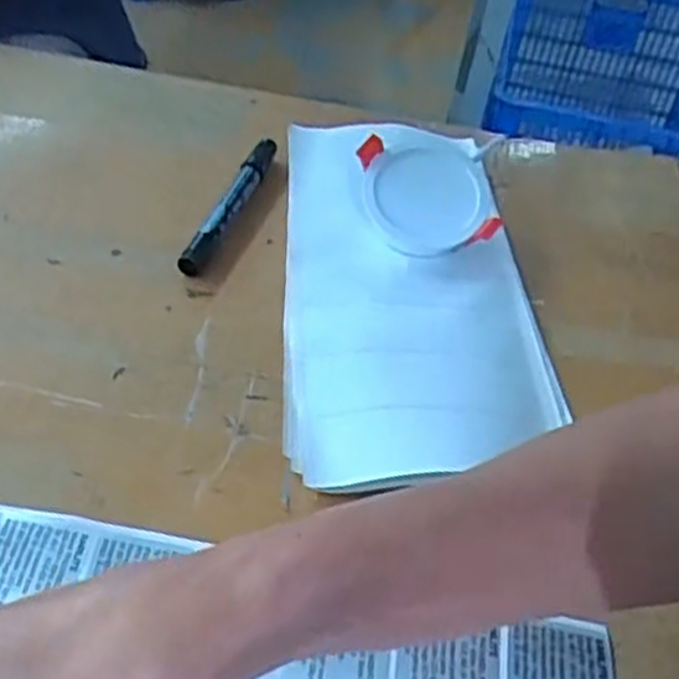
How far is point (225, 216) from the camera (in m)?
0.56
